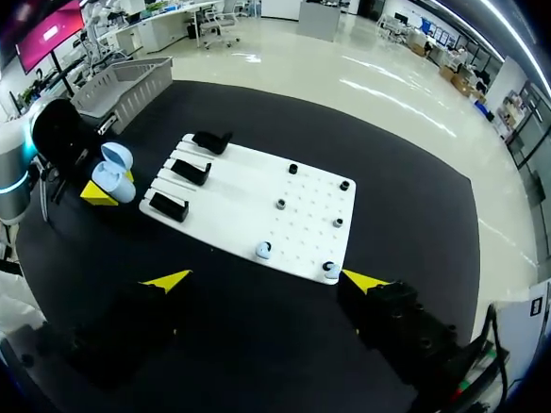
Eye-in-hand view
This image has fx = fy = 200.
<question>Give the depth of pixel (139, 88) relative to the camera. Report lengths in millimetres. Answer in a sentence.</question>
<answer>Along the camera's viewing axis, pixel (139, 88) is 308 mm out.</answer>
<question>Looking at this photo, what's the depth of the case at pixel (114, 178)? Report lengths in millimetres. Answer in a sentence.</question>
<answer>The case at pixel (114, 178) has a depth from the camera of 131 mm.</answer>
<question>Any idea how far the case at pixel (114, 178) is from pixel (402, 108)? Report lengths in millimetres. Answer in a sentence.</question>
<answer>From the case at pixel (114, 178) to pixel (402, 108) it is 2562 mm.</answer>
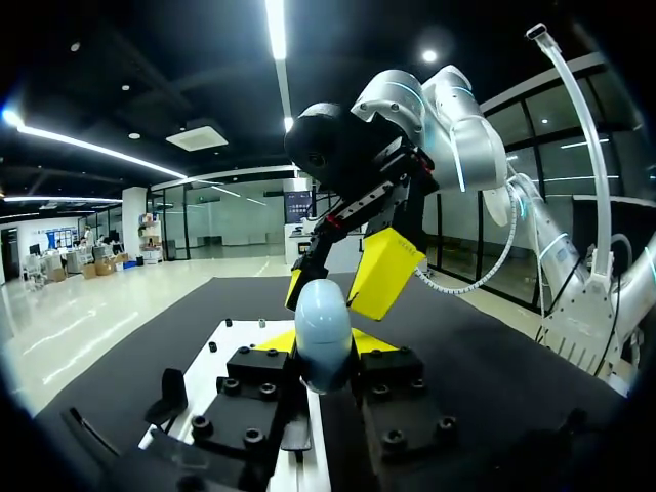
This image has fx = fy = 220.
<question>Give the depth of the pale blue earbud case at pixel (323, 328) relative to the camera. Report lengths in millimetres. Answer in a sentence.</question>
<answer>Along the camera's viewing axis, the pale blue earbud case at pixel (323, 328) is 86 mm out.</answer>
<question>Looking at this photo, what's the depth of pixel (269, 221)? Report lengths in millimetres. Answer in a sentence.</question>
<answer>Pixel (269, 221) has a depth from the camera of 4881 mm.</answer>
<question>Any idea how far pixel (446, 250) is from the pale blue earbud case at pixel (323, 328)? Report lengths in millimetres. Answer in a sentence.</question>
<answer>From pixel (446, 250) to the pale blue earbud case at pixel (323, 328) it is 3787 mm.</answer>
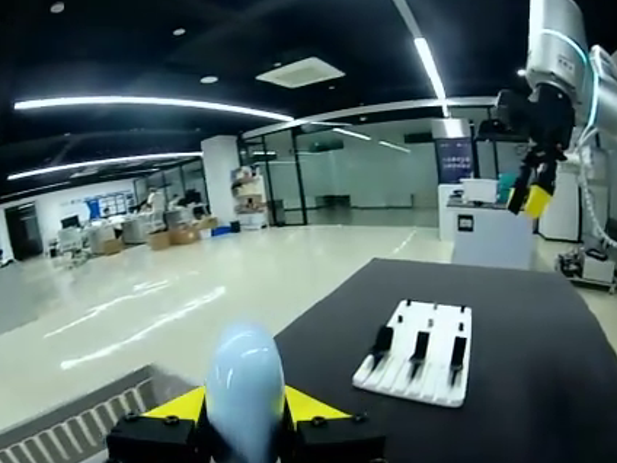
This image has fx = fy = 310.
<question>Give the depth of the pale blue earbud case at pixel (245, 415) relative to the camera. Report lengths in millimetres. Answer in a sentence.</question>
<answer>Along the camera's viewing axis, the pale blue earbud case at pixel (245, 415) is 78 mm out.</answer>
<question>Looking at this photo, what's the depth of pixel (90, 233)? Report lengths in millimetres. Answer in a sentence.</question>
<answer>Pixel (90, 233) has a depth from the camera of 5438 mm.</answer>
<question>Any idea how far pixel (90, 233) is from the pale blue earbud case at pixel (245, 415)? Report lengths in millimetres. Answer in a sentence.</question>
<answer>From pixel (90, 233) to the pale blue earbud case at pixel (245, 415) it is 7089 mm.</answer>
